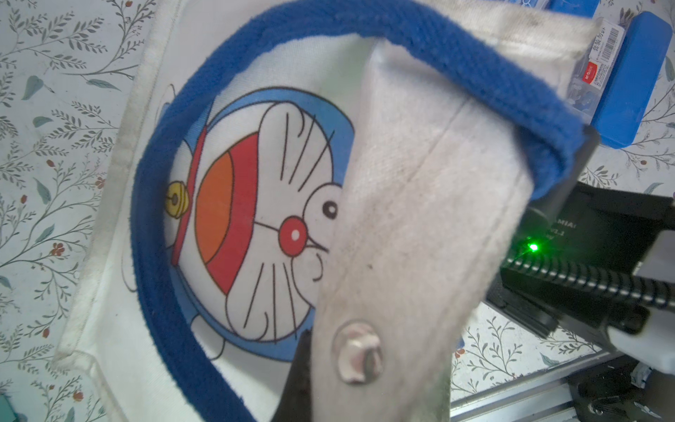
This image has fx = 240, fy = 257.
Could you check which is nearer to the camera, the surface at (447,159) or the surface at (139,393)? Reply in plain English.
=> Of the surface at (447,159) and the surface at (139,393), the lower depth value goes to the surface at (447,159).
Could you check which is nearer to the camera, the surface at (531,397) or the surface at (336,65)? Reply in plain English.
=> Of the surface at (531,397) and the surface at (336,65), the lower depth value goes to the surface at (336,65).
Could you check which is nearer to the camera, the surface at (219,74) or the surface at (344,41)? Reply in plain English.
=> Of the surface at (219,74) and the surface at (344,41), the lower depth value goes to the surface at (344,41).
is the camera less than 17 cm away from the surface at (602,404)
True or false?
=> false
